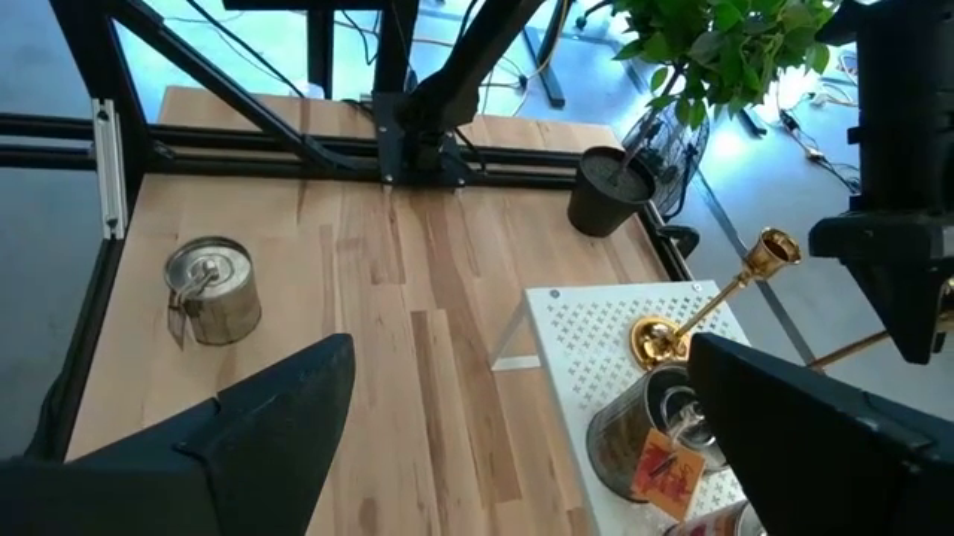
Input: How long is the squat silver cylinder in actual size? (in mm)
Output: 115 millimetres
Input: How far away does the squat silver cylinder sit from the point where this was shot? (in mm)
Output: 459 millimetres
